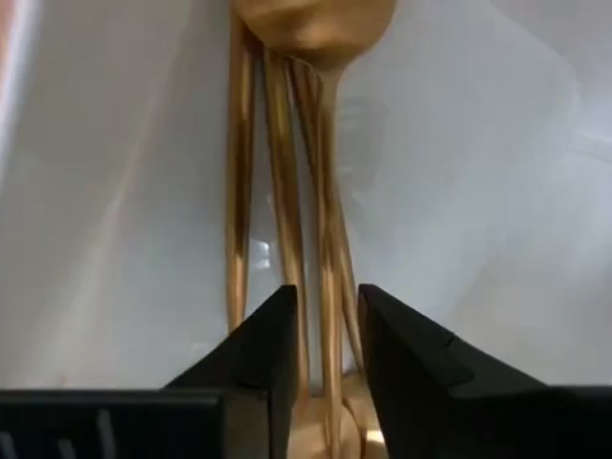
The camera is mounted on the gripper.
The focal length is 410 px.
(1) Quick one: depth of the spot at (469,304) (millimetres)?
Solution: The depth of the spot at (469,304) is 163 millimetres.
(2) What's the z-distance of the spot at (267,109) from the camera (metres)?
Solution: Relative to the camera, the spot at (267,109) sits at a depth of 0.111 metres.
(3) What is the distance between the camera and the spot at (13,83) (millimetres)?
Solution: From the viewpoint of this photo, the spot at (13,83) is 100 millimetres away.
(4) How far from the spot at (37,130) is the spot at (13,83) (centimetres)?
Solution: Measured point to point, the spot at (13,83) and the spot at (37,130) are 1.2 centimetres apart.
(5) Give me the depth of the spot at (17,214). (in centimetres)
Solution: Along the camera's viewing axis, the spot at (17,214) is 11.3 centimetres out.
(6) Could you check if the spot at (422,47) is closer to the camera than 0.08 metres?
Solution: No.
